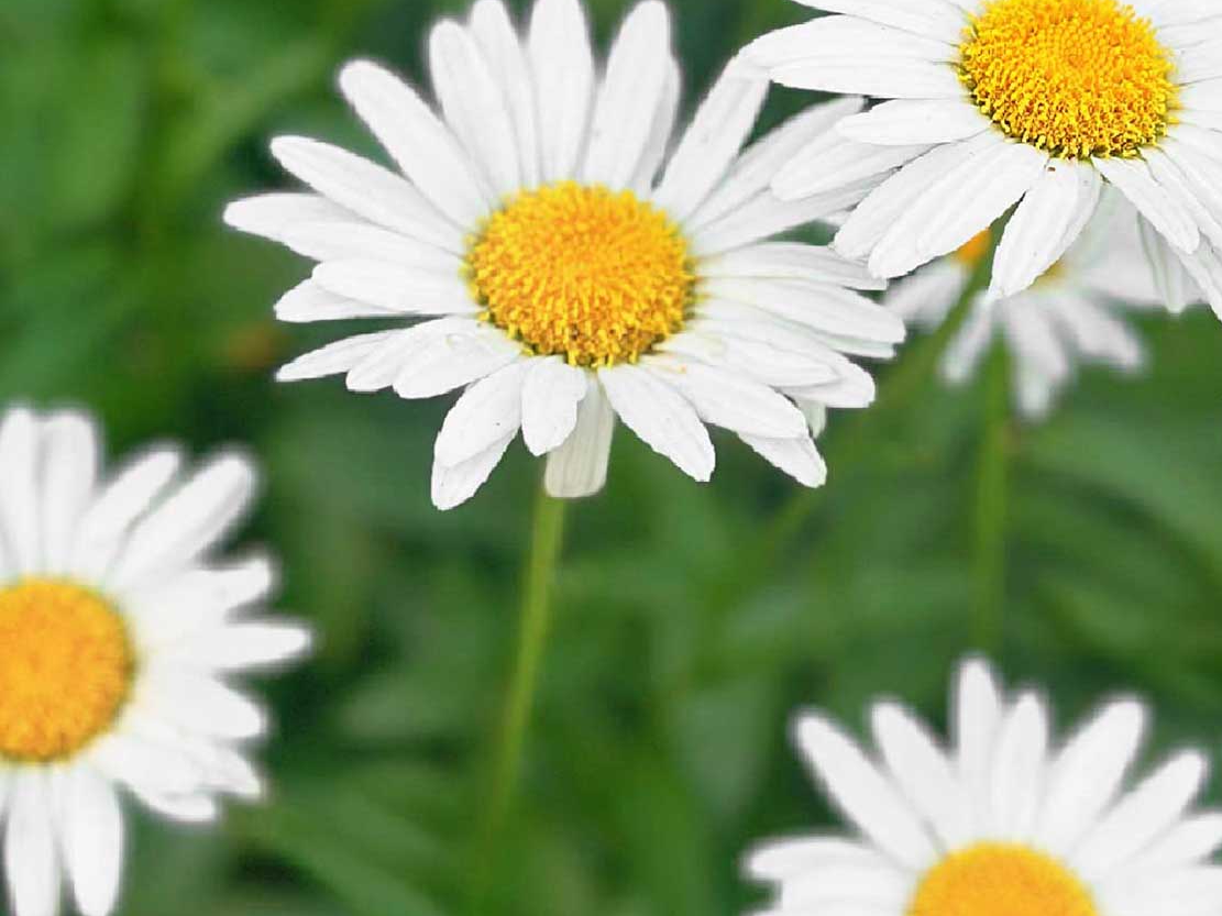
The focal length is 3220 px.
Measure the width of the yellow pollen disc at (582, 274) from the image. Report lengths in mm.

Something like 24 millimeters.

